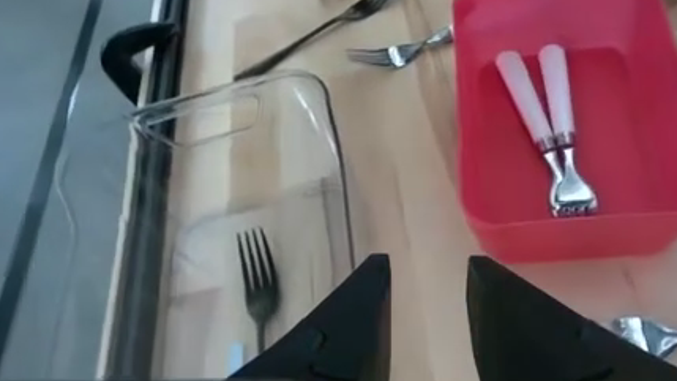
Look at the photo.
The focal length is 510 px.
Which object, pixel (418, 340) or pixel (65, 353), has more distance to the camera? pixel (65, 353)
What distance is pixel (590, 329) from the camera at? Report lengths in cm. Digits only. 6.9
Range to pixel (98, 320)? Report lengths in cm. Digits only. 36.2
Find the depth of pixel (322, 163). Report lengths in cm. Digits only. 38.8
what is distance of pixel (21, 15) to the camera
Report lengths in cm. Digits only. 246.7
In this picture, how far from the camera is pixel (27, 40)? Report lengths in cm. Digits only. 233.5
